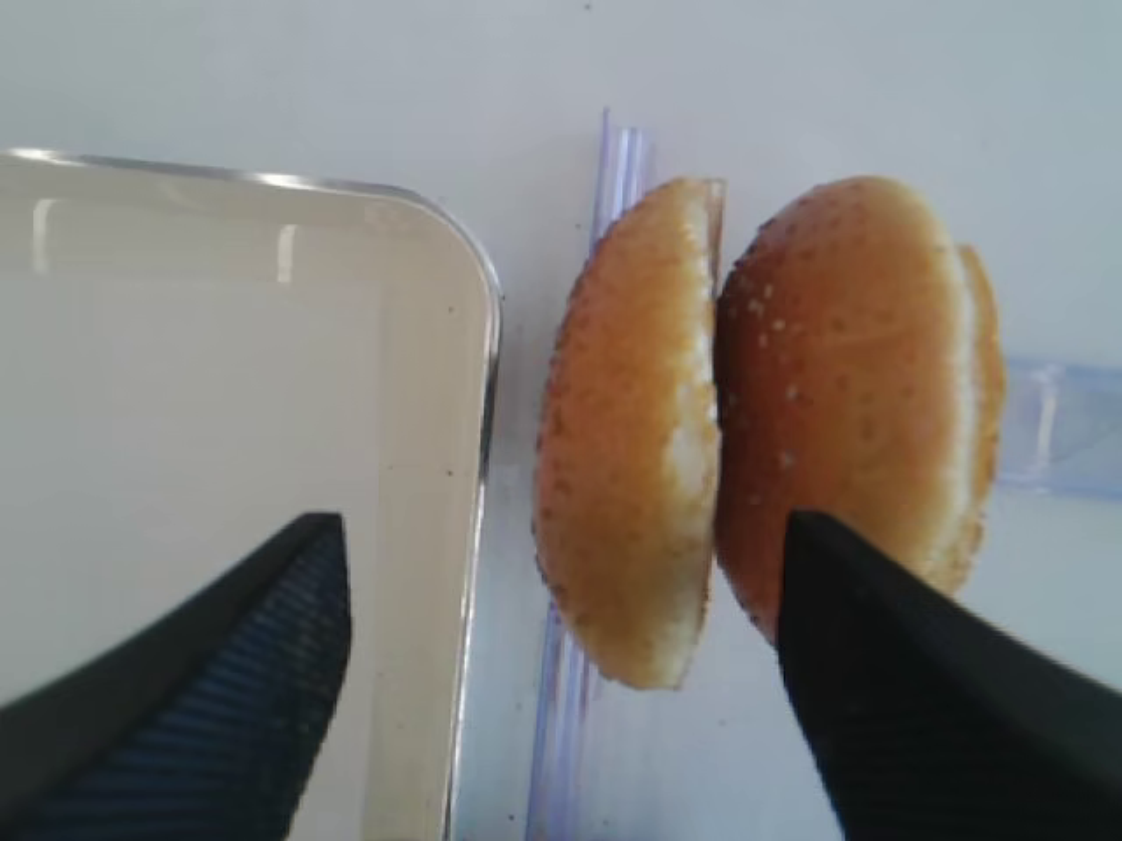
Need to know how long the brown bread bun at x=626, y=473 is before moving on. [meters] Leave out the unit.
0.081

